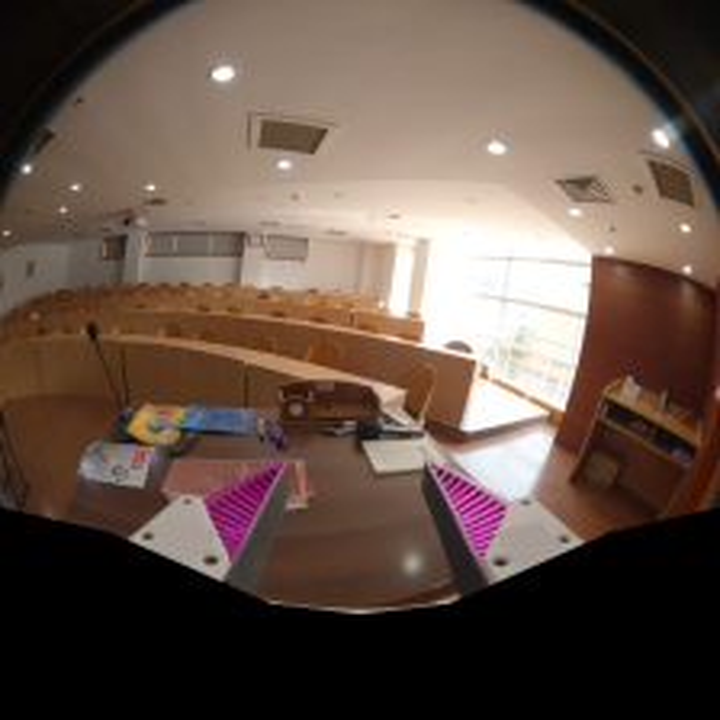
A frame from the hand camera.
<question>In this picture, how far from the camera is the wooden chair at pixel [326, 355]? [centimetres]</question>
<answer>308.4 centimetres</answer>
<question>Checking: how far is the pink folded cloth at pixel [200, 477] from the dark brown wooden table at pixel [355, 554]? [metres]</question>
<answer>0.441 metres</answer>
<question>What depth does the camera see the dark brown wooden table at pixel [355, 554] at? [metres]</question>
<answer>0.489 metres</answer>
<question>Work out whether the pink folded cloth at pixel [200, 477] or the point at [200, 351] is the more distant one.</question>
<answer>The point at [200, 351]</answer>
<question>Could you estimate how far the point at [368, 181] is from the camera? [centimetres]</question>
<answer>228.6 centimetres</answer>
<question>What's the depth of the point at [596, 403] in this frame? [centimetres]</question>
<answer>243.0 centimetres</answer>
